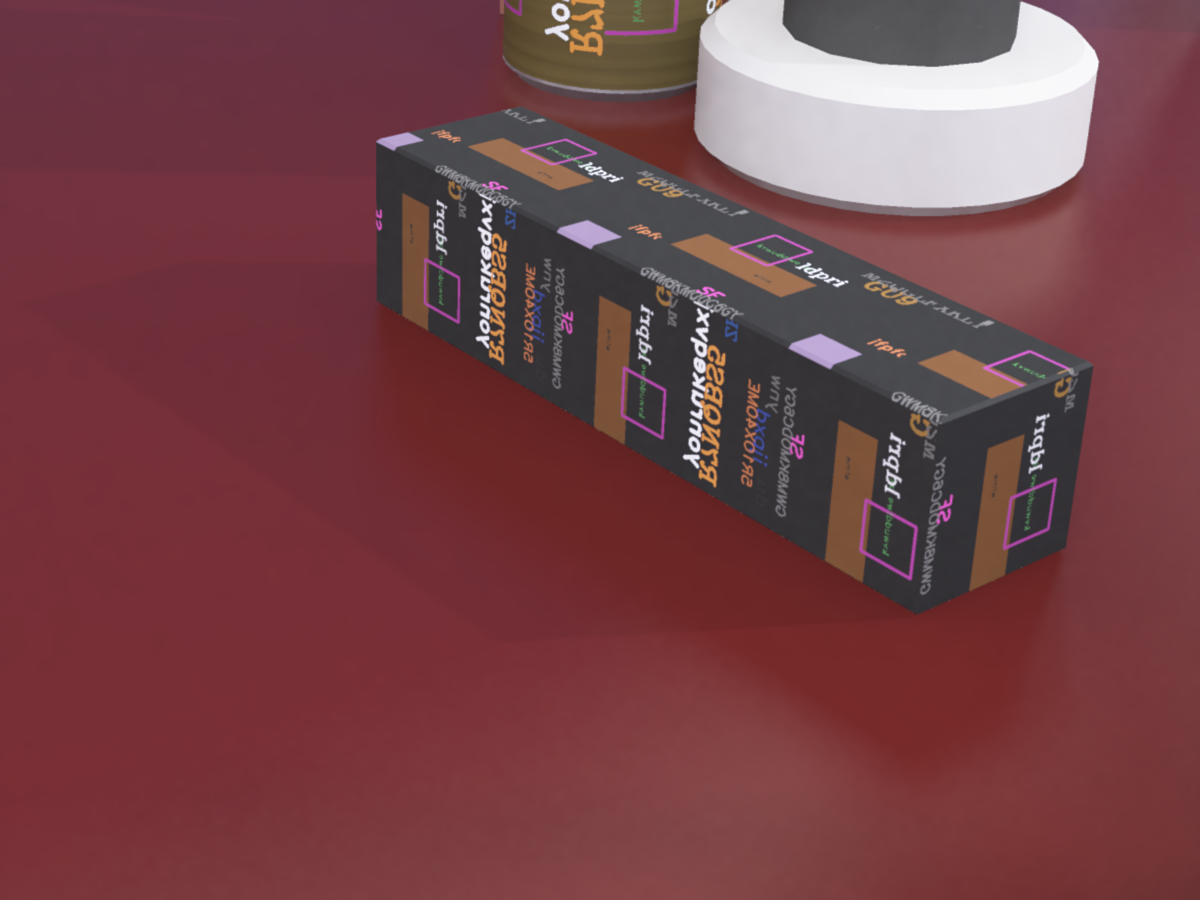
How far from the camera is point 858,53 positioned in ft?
2.039

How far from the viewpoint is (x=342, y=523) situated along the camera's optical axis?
18.06 inches

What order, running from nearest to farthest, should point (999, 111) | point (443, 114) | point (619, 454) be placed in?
point (619, 454) < point (999, 111) < point (443, 114)

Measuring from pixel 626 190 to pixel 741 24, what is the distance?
15.2cm

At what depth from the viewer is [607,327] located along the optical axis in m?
0.486

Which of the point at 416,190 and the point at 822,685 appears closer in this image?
the point at 822,685

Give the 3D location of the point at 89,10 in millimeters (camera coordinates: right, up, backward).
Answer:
(-165, 142, -750)

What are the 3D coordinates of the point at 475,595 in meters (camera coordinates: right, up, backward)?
(-0.023, -0.027, -0.437)

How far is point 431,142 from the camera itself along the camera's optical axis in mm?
533

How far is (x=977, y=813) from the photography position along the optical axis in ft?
1.252

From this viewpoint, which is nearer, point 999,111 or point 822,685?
point 822,685

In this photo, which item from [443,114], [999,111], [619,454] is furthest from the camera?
[443,114]

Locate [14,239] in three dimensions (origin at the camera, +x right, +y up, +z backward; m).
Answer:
(-0.146, 0.053, -0.579)

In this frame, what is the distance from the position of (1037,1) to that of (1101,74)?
7.9cm

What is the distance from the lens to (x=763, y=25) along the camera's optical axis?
0.646 meters

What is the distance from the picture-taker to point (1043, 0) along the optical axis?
80.4 cm

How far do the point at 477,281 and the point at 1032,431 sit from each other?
140 millimetres

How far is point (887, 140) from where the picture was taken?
605mm

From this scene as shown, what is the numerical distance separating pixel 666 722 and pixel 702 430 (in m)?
0.086

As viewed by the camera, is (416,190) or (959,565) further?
(416,190)

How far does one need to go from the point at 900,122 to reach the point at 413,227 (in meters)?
0.144

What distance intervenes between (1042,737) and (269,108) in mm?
354

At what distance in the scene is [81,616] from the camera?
0.424m
